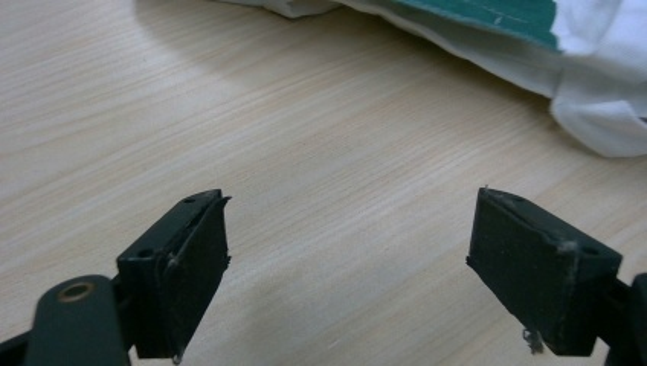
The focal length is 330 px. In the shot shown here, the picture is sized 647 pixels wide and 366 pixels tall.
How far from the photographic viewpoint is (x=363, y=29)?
200 millimetres

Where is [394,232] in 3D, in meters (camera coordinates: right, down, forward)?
(0.029, 0.020, 0.135)

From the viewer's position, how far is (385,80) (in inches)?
7.03

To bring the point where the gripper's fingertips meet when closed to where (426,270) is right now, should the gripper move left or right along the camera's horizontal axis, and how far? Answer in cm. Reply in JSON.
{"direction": "right", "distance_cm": 3.0}

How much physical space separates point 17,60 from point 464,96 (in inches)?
10.21

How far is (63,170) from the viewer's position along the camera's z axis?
0.513 ft

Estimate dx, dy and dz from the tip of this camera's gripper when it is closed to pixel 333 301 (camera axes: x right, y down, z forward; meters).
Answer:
(-0.006, 0.036, 0.009)

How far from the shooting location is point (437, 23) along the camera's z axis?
17.5 centimetres

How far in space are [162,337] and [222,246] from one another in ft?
0.10

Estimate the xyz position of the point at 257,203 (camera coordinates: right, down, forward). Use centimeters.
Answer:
(-2.9, 0.9, 14.4)

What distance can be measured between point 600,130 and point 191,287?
0.595 ft

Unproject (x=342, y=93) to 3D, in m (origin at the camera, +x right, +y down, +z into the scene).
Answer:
(0.010, -0.047, 0.175)

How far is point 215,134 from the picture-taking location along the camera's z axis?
164mm

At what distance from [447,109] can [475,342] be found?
107 mm

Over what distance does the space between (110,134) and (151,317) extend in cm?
13.5

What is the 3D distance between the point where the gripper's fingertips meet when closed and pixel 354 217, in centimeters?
2.7

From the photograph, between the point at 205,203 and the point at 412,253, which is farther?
the point at 412,253

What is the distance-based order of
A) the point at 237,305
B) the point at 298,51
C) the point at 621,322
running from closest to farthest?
the point at 621,322 < the point at 237,305 < the point at 298,51

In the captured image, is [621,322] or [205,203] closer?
[621,322]

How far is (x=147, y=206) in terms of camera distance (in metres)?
0.14

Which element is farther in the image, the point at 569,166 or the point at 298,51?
the point at 298,51

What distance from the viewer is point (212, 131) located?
16.5 centimetres

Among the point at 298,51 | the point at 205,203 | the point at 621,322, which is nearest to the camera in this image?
the point at 621,322

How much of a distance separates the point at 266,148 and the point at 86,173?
3.37 inches

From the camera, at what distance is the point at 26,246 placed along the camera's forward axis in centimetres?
13.8

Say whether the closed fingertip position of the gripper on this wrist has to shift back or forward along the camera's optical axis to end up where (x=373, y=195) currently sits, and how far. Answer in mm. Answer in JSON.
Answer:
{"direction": "forward", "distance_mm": 31}

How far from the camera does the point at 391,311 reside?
120 millimetres
